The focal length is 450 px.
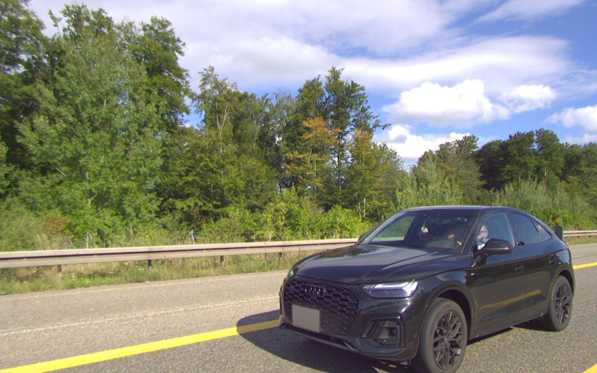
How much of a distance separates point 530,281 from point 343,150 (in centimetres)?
5741

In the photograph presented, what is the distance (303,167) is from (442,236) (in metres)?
46.4

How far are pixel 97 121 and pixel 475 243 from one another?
63.5 feet

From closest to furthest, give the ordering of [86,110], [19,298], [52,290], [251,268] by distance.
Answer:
[19,298] → [52,290] → [251,268] → [86,110]

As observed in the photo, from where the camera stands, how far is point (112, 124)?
64.9 feet

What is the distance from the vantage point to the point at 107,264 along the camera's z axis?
1098 centimetres

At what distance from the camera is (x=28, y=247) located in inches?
404

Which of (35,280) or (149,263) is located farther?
(149,263)

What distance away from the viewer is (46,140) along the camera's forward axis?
65.1 ft

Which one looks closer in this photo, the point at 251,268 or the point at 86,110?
the point at 251,268

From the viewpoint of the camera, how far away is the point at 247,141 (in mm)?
74230

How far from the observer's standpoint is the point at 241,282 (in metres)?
9.66

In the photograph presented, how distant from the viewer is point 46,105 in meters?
19.9

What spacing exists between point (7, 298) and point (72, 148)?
13.1 m

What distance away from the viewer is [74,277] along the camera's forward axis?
30.5 ft

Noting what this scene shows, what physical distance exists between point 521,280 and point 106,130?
21044 mm

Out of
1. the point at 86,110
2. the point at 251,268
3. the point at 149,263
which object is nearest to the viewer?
the point at 149,263

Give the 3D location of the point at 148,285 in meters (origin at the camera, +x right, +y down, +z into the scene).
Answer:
(-3.09, 1.97, 9.05)

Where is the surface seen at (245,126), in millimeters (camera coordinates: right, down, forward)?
(-8742, -9415, 73384)

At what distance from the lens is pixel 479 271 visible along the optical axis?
448 cm

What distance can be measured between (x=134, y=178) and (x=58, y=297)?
14116mm

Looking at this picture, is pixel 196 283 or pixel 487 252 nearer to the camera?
pixel 487 252

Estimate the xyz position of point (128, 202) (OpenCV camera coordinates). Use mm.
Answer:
(-7952, 722, 20761)
